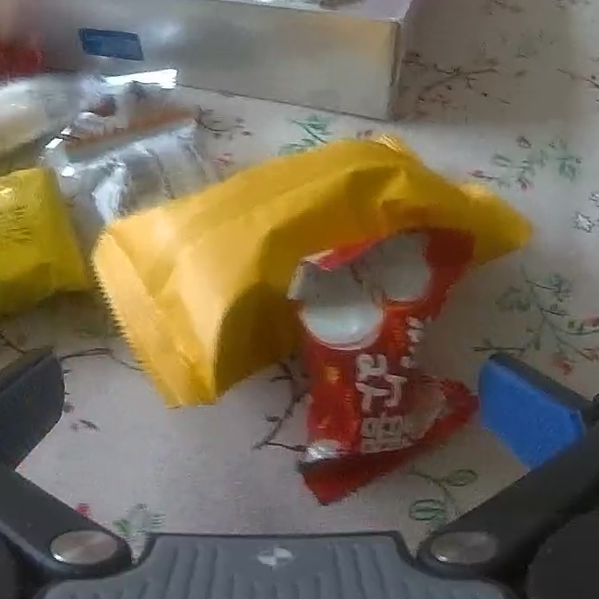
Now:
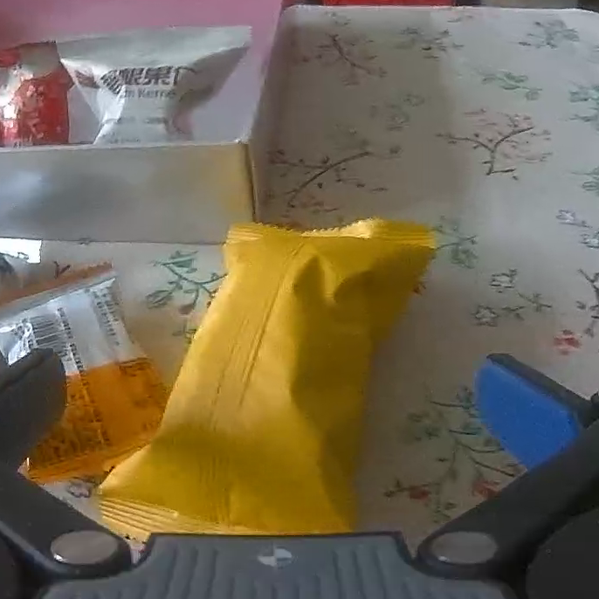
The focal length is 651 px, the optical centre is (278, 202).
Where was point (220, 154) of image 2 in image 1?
[374, 29]
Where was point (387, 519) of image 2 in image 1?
[474, 370]
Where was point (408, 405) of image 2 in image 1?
[505, 279]
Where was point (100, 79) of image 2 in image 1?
out of view
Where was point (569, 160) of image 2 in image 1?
out of view
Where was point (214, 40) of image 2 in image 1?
out of view
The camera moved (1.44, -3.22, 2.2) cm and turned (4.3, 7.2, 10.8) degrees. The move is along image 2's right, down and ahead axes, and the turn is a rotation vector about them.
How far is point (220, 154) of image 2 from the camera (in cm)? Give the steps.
Same point in image 1: (374, 29)
Lens distortion: too large to triangulate
Depth: about 21.2 cm
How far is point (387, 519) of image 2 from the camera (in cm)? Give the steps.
Same point in image 1: (474, 370)
Lens distortion: too large to triangulate
Depth: about 15.7 cm
